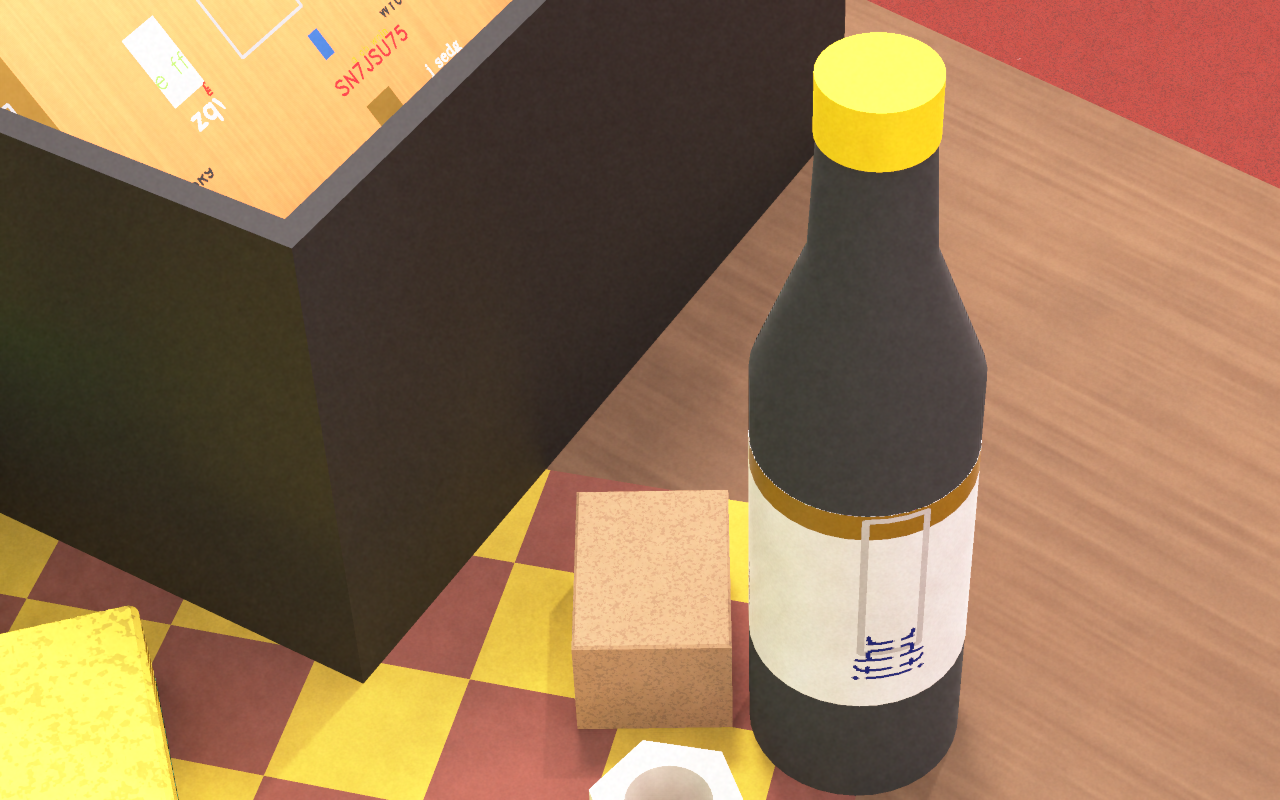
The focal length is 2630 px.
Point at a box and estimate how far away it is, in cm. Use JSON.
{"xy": [652, 610], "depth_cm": 74.1}
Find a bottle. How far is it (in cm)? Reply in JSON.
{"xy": [864, 445], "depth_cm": 64.1}
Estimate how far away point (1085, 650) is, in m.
0.774
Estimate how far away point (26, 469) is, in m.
0.799
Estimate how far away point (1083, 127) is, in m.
0.946
